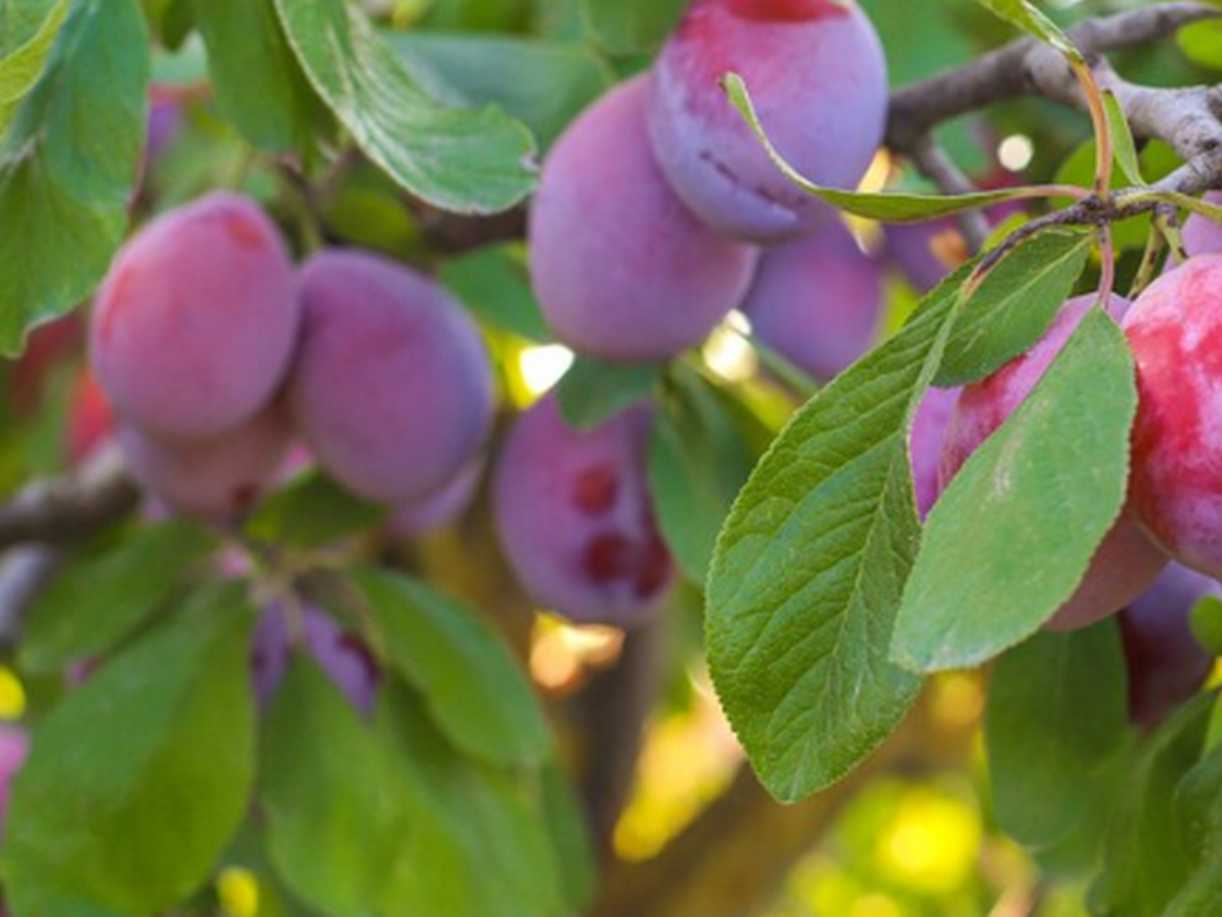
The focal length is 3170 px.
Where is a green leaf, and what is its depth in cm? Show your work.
Location: (827, 570)
Edges: (774, 792), (946, 280)
Size in pixels = √((946 − 774)² + (792 − 280)²) = 540 px
True size ≈ 7.8 cm
Distance from the camera = focal length × true size / size in pixels = 3170 × 7.8 / 540 = 45.8 cm
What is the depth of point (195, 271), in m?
0.69
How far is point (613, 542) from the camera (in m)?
0.76
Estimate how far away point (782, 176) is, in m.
0.58
